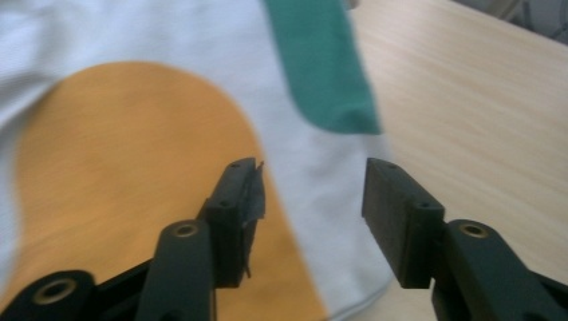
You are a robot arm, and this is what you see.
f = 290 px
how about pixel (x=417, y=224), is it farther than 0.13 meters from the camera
no
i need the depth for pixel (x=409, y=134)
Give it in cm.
22.2
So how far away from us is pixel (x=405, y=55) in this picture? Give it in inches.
10.7
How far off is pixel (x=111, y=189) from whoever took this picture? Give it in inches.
6.7
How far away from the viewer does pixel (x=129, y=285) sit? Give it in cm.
6.2
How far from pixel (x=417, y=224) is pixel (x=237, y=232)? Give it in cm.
4.4
